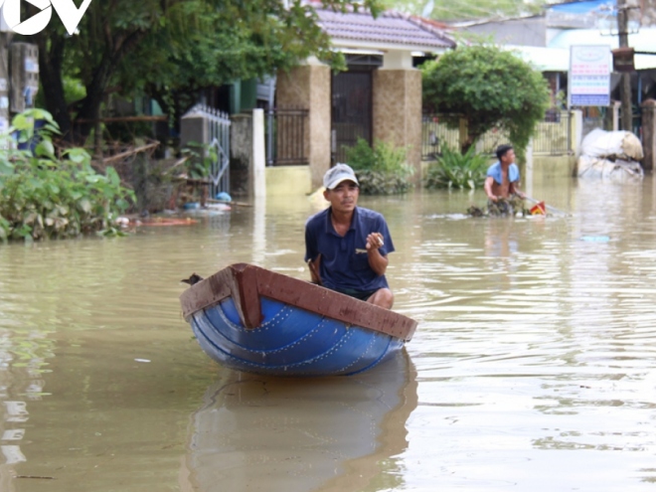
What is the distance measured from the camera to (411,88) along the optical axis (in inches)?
1040

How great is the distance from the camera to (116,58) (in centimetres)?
1717

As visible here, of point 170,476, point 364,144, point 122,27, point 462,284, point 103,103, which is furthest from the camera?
point 364,144

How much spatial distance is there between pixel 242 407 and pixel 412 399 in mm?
890

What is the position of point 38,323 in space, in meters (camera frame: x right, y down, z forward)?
(-2.05, 0.55, 8.43)

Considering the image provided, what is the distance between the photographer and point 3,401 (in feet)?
20.0

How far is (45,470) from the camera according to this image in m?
4.88

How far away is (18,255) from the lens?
12513 millimetres

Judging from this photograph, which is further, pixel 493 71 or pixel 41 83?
pixel 493 71

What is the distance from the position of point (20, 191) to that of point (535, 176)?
63.3 ft

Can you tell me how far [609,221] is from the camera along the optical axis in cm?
1674

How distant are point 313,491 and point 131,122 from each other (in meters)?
17.2

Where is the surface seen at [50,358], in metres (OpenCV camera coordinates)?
(-1.69, 0.68, 7.22)

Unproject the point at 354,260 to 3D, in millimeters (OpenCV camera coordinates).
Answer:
(160, 91, 7174)

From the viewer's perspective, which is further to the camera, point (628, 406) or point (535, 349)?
point (535, 349)

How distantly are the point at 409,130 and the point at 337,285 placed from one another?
1958 centimetres

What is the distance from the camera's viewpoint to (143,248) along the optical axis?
13244 millimetres

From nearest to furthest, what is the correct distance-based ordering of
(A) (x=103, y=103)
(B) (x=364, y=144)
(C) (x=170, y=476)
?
(C) (x=170, y=476), (A) (x=103, y=103), (B) (x=364, y=144)

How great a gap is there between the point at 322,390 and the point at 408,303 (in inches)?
123

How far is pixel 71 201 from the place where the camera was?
14.1 meters

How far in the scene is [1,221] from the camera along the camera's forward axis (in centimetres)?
1350

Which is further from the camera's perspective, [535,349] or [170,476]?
[535,349]

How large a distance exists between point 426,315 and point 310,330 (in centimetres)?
299
